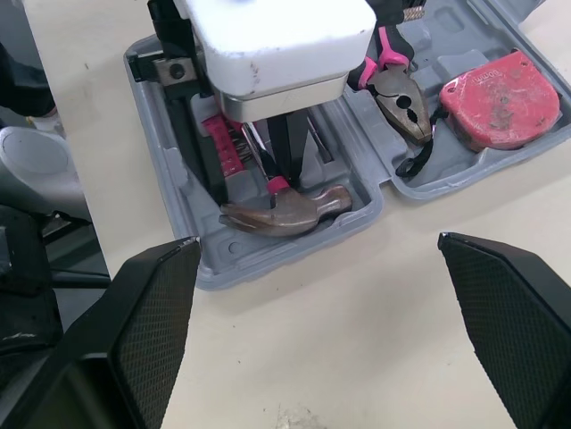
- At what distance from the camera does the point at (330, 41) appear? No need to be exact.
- 87mm
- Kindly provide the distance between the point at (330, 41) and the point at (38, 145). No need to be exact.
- 372mm
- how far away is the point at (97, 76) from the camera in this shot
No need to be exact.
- 284mm
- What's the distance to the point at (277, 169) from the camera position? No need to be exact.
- 209mm
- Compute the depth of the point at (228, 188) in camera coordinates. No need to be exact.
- 215mm
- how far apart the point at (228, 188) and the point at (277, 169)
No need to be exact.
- 32mm
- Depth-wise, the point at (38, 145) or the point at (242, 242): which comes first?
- The point at (242, 242)
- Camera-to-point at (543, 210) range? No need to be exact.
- 200mm
